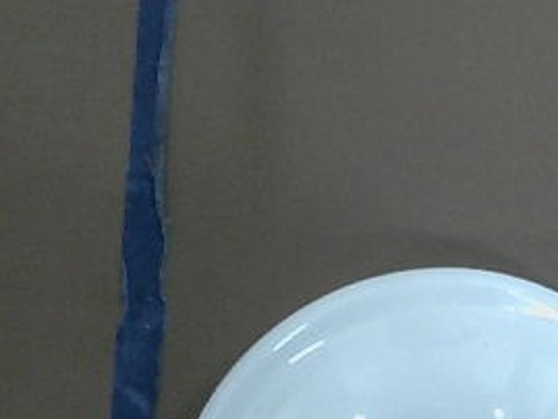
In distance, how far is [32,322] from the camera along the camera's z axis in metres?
0.202

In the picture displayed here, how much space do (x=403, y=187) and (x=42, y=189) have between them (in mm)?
73

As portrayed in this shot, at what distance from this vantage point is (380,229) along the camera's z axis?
0.653ft

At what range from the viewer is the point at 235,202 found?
200mm

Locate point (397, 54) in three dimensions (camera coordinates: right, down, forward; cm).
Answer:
(2.5, -3.2, 19.9)

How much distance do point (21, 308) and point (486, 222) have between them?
97mm

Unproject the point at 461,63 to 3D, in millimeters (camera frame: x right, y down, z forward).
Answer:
(38, -30, 198)

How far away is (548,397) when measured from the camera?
0.598 ft

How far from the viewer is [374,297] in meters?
0.188

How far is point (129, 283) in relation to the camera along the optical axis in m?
0.201

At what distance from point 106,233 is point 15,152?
2.5cm

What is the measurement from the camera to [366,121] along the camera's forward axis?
199 mm

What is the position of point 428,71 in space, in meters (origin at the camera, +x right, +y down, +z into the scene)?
(0.031, -0.029, 0.199)

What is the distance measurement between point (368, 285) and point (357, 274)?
0.42 inches

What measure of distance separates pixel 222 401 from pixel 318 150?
5.4 centimetres

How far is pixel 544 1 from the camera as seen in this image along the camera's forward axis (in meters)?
0.197

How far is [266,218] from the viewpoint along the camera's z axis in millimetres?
200
